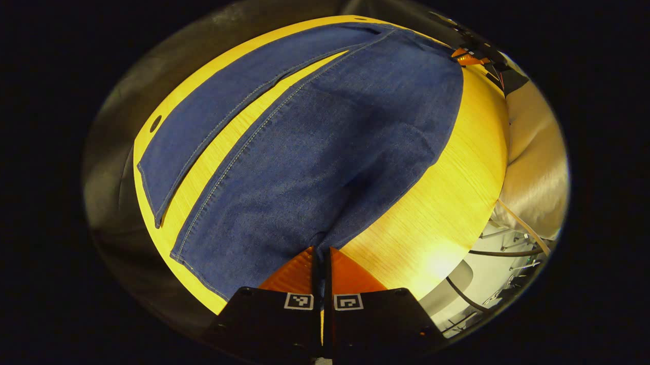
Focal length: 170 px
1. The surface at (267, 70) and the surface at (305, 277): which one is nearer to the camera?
The surface at (305, 277)
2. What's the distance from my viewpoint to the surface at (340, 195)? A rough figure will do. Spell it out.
One hundred thirty-six millimetres
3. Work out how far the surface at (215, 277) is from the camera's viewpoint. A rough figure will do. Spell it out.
One hundred twenty-nine millimetres
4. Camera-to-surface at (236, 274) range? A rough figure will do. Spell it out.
One hundred twenty-eight millimetres
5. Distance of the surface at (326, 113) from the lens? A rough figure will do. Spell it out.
One hundred fifty-one millimetres
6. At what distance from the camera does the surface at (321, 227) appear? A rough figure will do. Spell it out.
One hundred thirty-four millimetres
